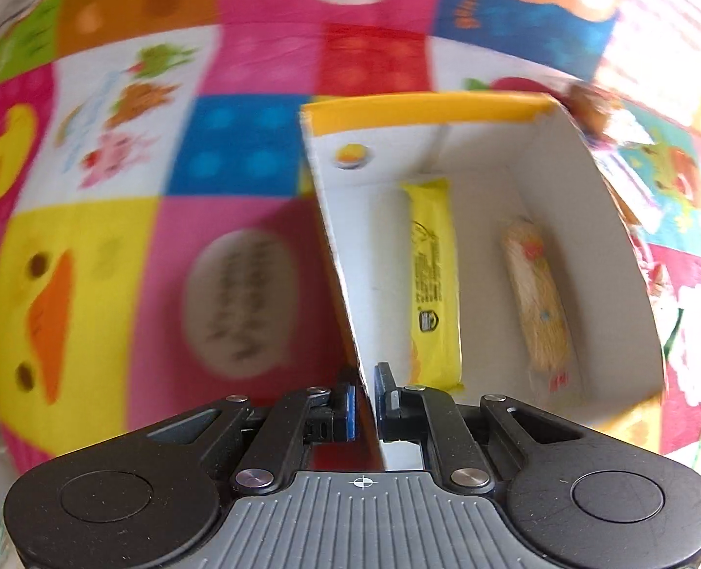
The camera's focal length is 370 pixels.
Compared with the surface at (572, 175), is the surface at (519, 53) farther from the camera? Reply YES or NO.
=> YES.
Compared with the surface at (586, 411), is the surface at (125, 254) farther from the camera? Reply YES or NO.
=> YES.
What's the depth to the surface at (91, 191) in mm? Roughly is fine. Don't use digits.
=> Two hundred twenty-eight millimetres.
